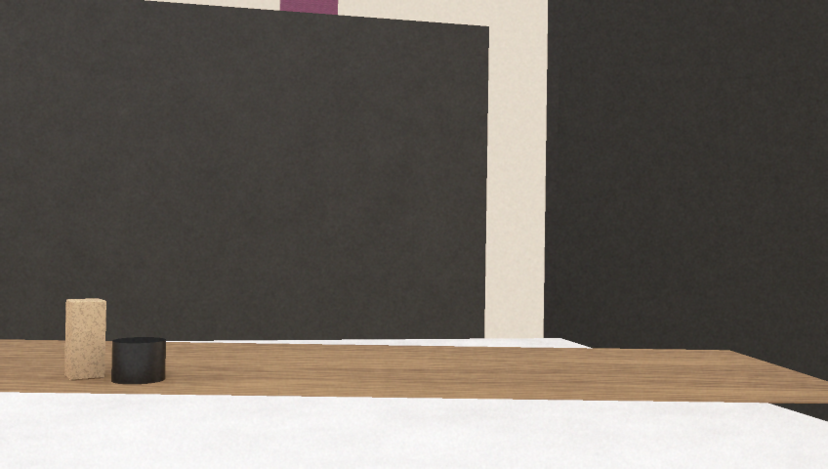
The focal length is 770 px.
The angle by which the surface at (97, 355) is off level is 90°.
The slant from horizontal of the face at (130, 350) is 90°.
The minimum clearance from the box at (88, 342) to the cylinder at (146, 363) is 0.8 centimeters.
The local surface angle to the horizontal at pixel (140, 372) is 90°.
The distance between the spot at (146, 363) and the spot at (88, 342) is 4.5 centimeters.
